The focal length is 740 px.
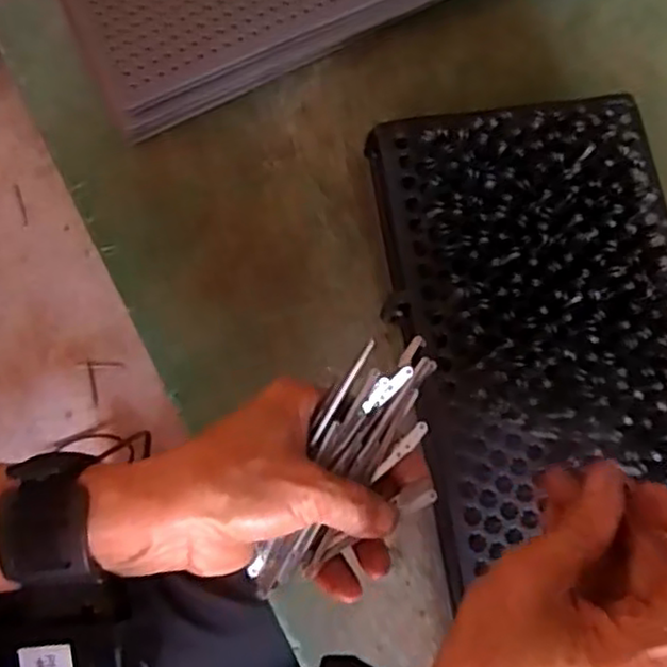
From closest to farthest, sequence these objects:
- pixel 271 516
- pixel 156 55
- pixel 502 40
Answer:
1. pixel 271 516
2. pixel 156 55
3. pixel 502 40

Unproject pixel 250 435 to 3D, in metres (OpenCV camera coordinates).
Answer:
(-0.034, 0.040, 0.305)

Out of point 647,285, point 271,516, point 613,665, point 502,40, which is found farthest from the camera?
point 502,40

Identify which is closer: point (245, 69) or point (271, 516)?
point (271, 516)

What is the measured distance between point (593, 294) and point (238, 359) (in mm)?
193

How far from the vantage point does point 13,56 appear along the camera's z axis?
0.452m

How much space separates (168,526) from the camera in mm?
288

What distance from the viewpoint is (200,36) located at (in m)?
0.424

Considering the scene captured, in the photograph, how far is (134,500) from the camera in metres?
0.286

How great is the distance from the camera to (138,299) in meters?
0.426

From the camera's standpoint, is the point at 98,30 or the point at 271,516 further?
the point at 98,30

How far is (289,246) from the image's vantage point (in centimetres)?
44.1

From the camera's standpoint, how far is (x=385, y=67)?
0.469m

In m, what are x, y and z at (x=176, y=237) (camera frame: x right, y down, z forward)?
(-0.095, -0.059, 0.441)

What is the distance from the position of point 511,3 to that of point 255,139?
19.1 cm

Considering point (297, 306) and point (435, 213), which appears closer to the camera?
point (435, 213)

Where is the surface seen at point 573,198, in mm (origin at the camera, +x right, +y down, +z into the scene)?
(119, -69, 369)

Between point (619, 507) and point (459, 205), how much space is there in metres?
0.159

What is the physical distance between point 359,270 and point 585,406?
150mm

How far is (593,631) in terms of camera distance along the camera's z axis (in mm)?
251

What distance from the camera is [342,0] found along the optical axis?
16.97 inches

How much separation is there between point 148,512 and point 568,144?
0.266m

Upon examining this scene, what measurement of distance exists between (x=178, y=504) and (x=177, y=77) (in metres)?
0.258
